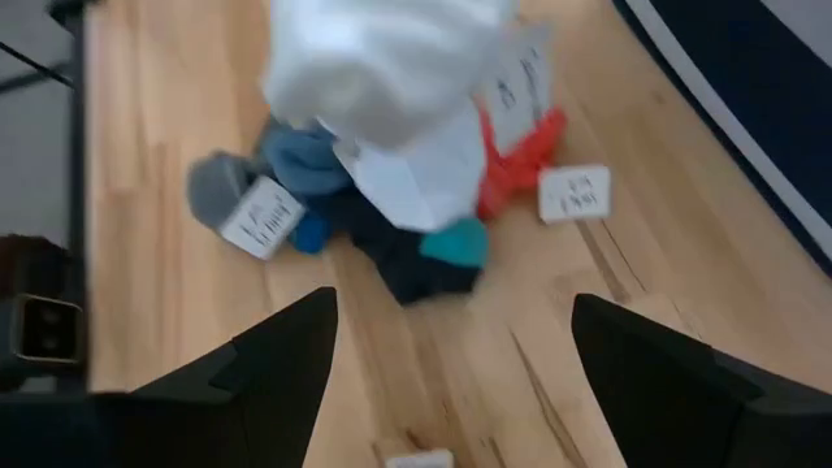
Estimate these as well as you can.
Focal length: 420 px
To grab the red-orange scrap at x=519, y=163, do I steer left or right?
Going by the photo, right.
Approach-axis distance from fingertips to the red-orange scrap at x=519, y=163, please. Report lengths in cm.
The red-orange scrap at x=519, y=163 is 18.9 cm ahead.
